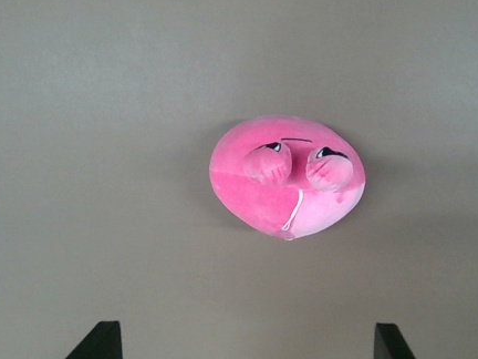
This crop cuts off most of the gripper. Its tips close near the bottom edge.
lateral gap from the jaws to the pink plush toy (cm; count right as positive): 2.3
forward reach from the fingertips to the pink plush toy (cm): 27.9
